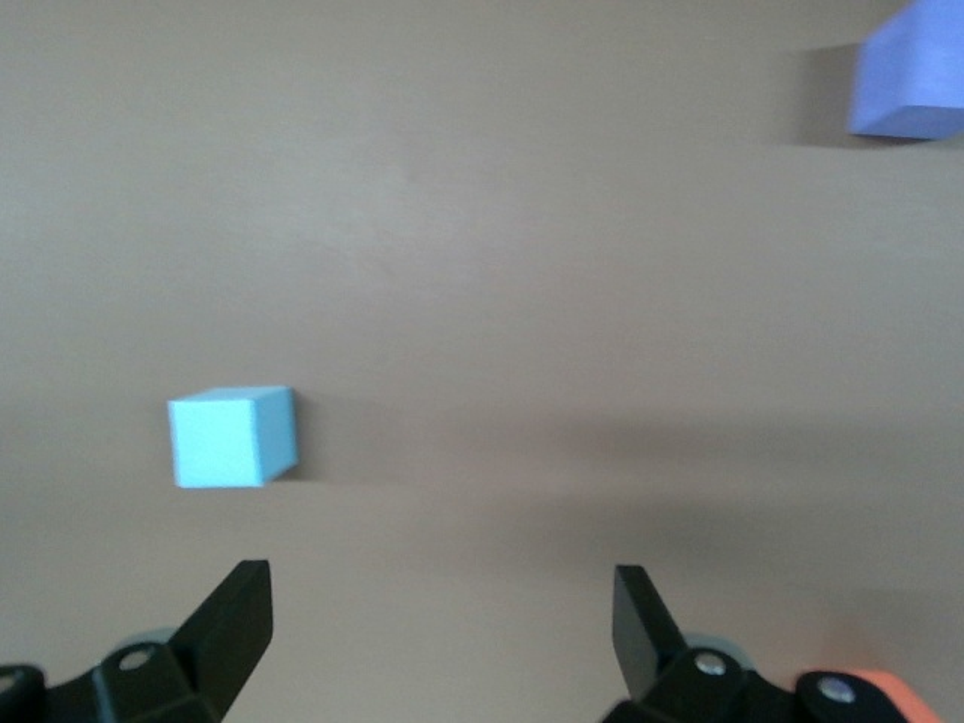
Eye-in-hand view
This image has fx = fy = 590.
If someone named the wrong side of the blue block at 229,437 for the purple block at 909,76 from the camera's view, which side would the error say: left or right?
A: left B: right

A: left

If the photo were rotated 180 degrees, which side of the blue block at 229,437 would the purple block at 909,76 be on, left or right?
A: left B: right

A: left

